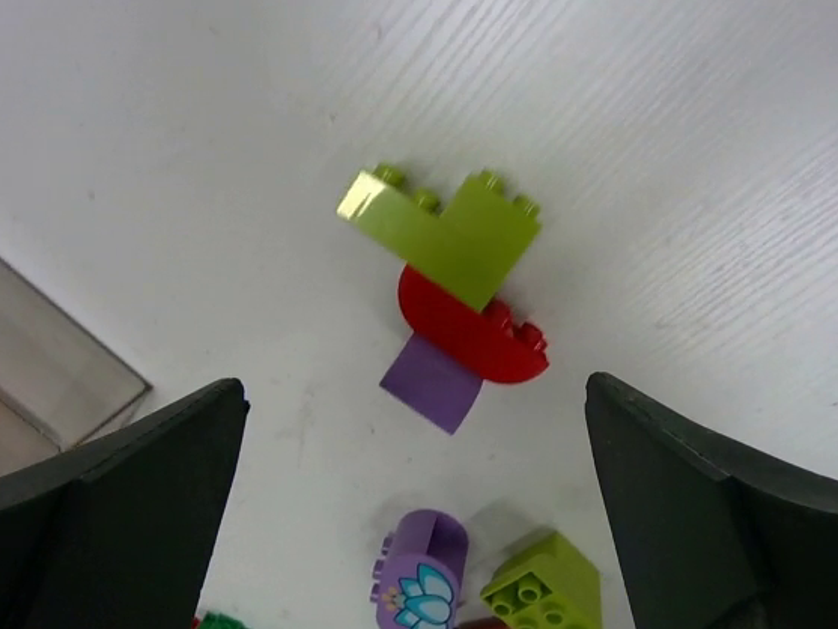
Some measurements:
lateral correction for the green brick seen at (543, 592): right
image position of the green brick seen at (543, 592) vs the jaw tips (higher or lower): lower
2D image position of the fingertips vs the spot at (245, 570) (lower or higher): higher
